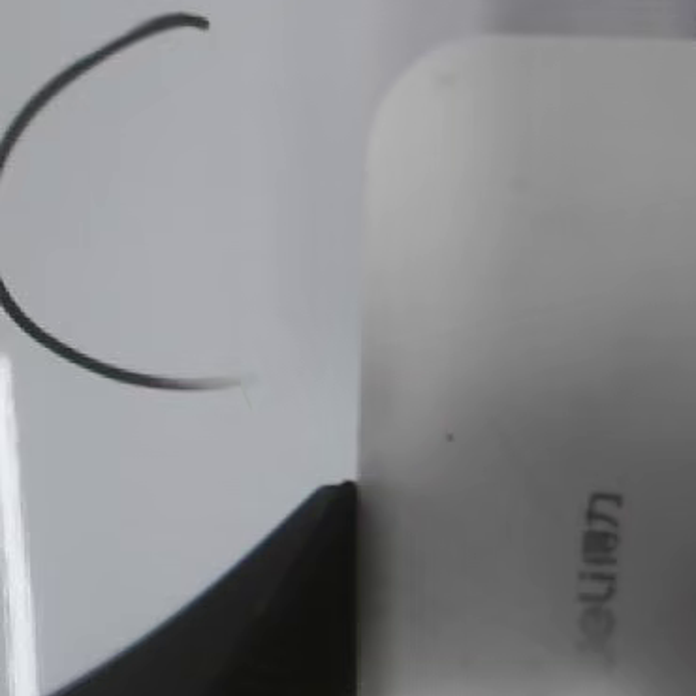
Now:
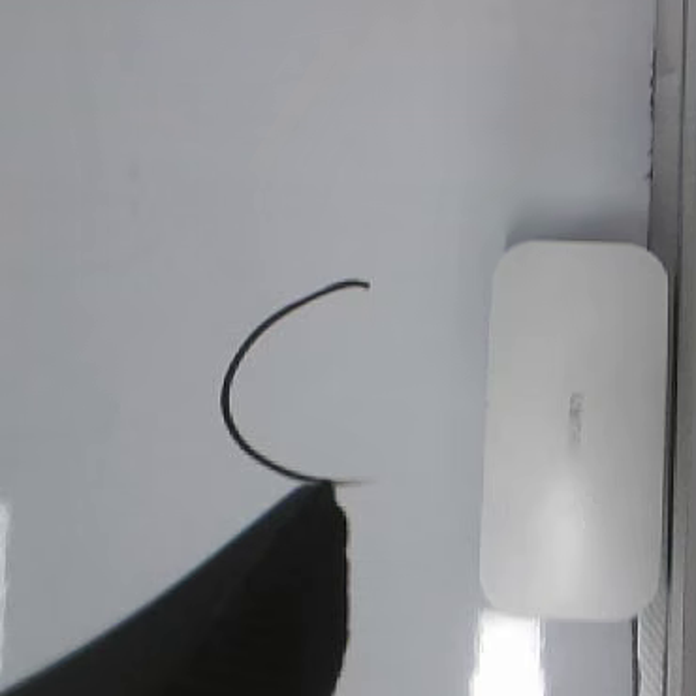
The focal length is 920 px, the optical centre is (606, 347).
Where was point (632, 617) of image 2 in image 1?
hidden
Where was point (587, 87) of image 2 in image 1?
out of view
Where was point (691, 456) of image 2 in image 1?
out of view
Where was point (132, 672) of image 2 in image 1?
on the gripper
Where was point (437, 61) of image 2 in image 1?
out of view
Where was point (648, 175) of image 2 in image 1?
out of view
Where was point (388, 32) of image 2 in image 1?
out of view
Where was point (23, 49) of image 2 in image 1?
out of view
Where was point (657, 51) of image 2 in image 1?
out of view
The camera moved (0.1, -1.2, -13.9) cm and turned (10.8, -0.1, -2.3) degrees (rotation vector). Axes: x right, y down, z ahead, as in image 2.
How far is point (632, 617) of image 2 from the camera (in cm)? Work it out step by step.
Same point in image 1: hidden, so can't triangulate
Estimated depth ≈ 33.6 cm
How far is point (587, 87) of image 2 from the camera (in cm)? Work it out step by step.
Same point in image 1: out of view, so can't triangulate
Estimated depth ≈ 35.6 cm
